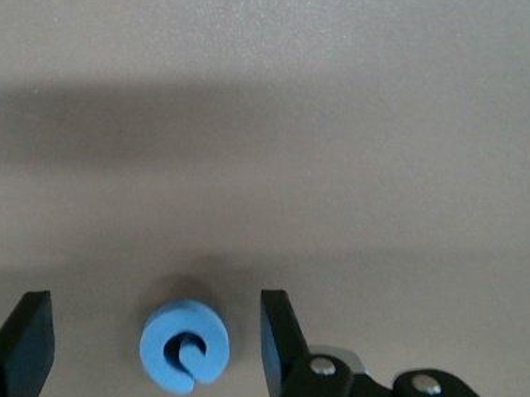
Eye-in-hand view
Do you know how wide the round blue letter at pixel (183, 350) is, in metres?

0.032 metres

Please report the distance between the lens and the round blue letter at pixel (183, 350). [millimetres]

I'd say 191 millimetres.

